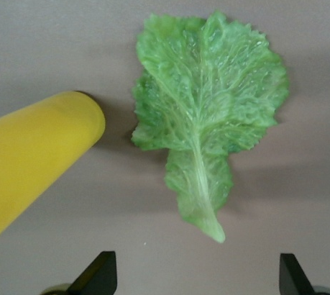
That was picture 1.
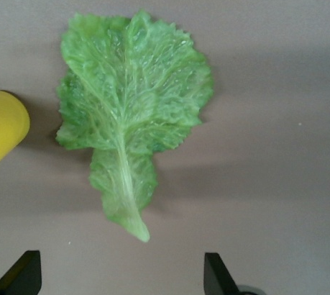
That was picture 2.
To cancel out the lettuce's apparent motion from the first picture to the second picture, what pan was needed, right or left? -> Left
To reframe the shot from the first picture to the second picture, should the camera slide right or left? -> Right
